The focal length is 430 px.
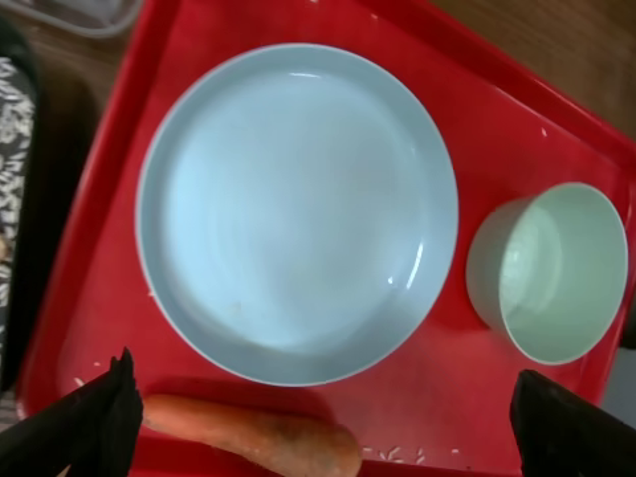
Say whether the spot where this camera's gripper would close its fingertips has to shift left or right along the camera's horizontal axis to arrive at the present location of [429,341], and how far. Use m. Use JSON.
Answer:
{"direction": "right", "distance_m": 0.077}

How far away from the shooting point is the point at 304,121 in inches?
9.52

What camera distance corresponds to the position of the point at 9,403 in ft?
0.679

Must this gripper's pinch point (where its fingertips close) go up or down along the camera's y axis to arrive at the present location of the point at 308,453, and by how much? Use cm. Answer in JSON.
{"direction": "down", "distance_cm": 8.6}

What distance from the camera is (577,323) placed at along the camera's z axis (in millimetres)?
305

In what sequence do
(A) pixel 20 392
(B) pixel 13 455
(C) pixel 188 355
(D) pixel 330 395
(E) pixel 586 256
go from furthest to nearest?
(E) pixel 586 256 > (D) pixel 330 395 > (C) pixel 188 355 > (A) pixel 20 392 > (B) pixel 13 455

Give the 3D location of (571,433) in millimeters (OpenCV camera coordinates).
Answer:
(43, 33, 71)

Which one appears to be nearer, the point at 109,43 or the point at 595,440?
the point at 595,440

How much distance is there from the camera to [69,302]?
20.8 cm

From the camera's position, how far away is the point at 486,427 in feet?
1.066

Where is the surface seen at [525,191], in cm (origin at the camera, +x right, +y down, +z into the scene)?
(15.4, -3.5, 31.4)

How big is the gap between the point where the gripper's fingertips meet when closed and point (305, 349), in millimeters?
162

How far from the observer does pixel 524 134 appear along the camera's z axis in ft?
1.011

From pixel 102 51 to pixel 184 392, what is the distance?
180 millimetres

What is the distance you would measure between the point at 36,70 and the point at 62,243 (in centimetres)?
7.6

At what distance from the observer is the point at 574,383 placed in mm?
357

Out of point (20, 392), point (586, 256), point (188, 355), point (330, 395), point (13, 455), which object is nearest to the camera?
point (13, 455)

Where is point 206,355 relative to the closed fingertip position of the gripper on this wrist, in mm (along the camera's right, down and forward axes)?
(-58, 26, 125)

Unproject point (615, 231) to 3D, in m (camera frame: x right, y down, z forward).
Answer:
(0.205, -0.005, 0.290)

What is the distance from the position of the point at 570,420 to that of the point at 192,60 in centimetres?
22.1

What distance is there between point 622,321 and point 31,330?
1.370 ft

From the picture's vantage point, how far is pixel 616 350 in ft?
1.215

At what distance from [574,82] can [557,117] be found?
38mm

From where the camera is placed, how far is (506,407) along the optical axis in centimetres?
33.1

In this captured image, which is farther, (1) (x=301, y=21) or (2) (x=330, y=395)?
(2) (x=330, y=395)

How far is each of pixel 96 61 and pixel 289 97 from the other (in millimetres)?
96

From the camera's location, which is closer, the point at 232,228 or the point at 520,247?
the point at 232,228
